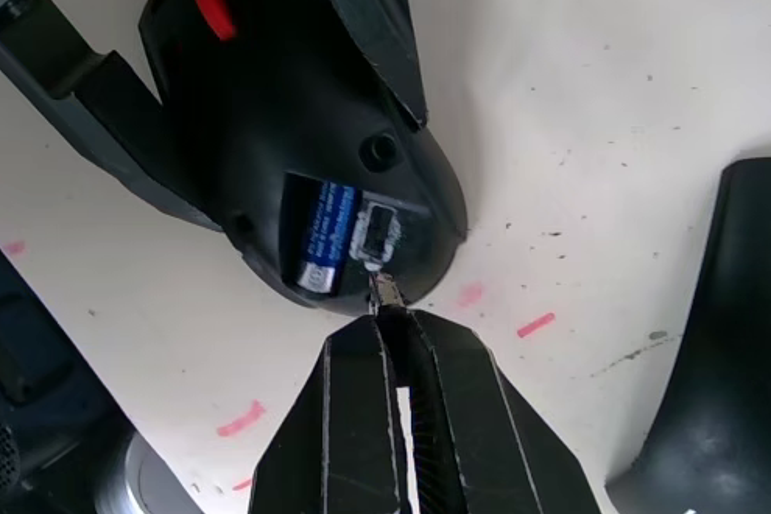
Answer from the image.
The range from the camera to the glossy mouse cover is 5.5 in.
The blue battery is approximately 0.4 in in width.
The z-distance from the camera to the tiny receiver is 4.8 in.
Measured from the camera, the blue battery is 6.0 in away.
